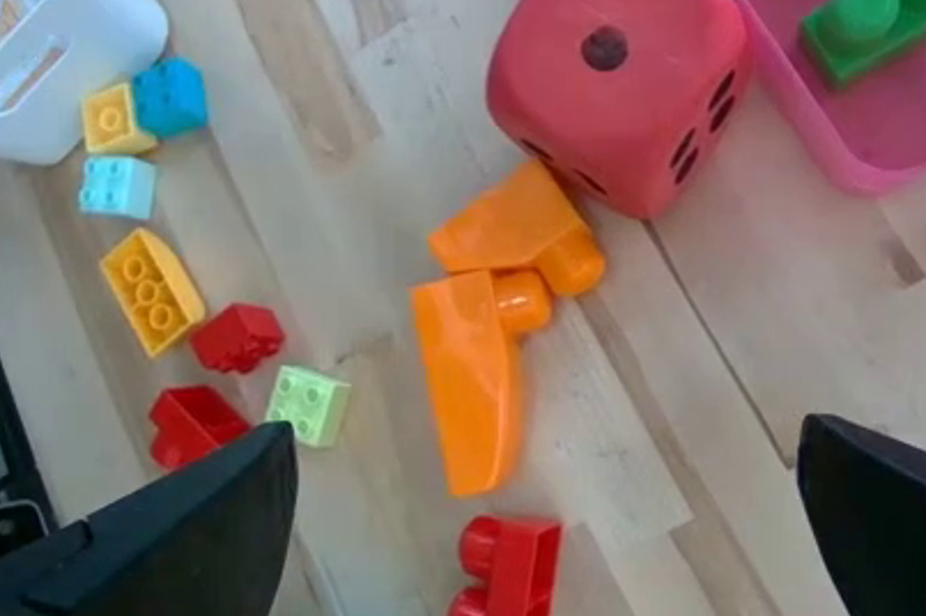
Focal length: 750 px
I need the green brick seen at (883, 14) at the blue brick seen at (168, 93). Do I move it left or right in the picture?
left
Keeping the red die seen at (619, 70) where it is, which way must the green brick seen at (883, 14) be moved to reach it, right or left?
left
Is the blue brick seen at (168, 93) too wide for the robot's fingers, which open to 0.6 in?
yep
